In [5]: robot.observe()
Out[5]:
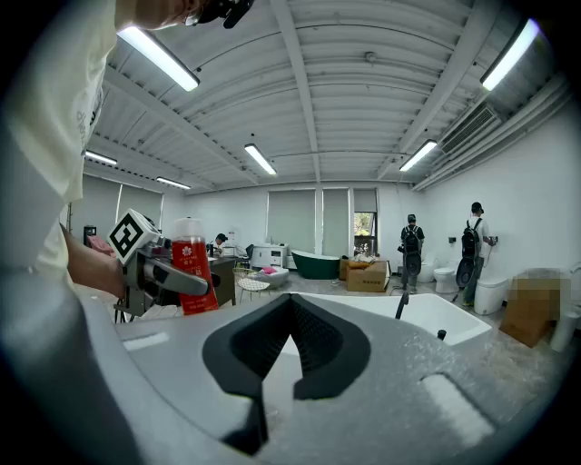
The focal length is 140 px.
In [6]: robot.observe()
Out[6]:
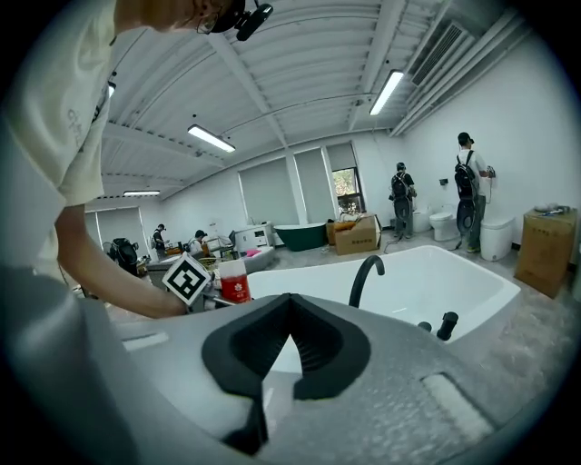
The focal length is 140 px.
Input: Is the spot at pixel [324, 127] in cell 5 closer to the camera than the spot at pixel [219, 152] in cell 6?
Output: yes
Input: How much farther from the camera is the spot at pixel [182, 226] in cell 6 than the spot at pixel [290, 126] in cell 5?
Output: 241 cm
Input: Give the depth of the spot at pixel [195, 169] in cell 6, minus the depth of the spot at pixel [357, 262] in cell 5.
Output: 94 cm
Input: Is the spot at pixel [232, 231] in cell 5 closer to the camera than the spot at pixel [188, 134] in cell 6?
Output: no
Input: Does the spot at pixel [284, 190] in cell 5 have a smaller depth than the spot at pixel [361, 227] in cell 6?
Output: no
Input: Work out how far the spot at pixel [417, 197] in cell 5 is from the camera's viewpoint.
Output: 306 cm
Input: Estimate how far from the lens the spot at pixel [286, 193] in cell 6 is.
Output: 359 cm
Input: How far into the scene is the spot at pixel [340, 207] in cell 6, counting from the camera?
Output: 357 cm
